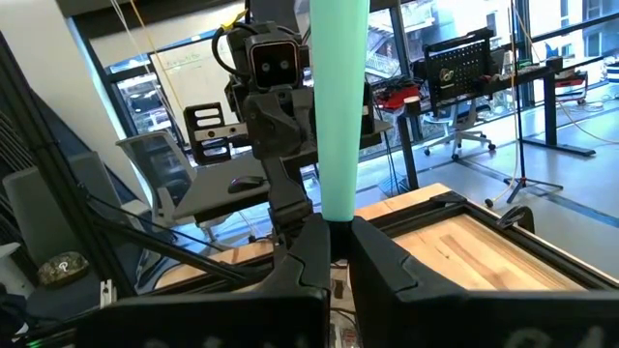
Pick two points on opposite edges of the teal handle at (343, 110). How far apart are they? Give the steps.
True size ~ 1.3 cm
Endpoints: (315, 110), (362, 110)
Size in the image = 362 - 315 = 47 px
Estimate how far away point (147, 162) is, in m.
2.164
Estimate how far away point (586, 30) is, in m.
3.613
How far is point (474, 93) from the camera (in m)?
2.228
